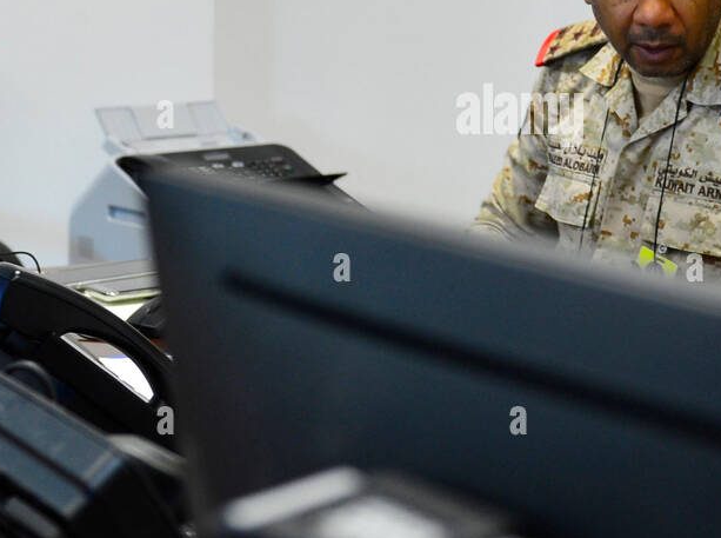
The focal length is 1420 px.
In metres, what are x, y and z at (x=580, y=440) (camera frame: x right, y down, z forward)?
(0.08, 0.06, 0.50)

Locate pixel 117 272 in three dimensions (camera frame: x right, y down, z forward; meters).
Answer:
(-0.36, 0.00, 2.15)

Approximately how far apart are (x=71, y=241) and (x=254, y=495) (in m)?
2.90

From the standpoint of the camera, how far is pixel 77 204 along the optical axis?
137 inches

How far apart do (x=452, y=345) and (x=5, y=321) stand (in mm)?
866

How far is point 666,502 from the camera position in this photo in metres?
0.48

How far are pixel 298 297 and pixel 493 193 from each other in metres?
1.99

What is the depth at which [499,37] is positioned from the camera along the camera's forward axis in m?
4.27

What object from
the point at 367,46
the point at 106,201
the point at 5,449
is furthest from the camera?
the point at 367,46

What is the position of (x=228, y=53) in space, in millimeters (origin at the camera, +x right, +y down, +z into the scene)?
(-365, -599, 3985)

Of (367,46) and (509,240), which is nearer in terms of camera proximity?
(509,240)

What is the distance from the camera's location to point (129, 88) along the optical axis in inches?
148

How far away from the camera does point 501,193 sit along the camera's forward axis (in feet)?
8.19

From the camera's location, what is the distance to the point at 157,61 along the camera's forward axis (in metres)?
3.76

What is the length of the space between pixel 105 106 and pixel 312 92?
2.22 feet

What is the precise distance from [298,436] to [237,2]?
3486 mm

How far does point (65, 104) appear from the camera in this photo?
3703mm

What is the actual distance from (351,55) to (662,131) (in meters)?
1.94

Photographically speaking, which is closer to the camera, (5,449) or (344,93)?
(5,449)

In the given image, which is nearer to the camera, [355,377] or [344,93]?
[355,377]

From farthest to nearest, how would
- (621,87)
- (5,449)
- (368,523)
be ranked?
(621,87) → (5,449) → (368,523)

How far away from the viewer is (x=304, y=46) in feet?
13.3

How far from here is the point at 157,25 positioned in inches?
147
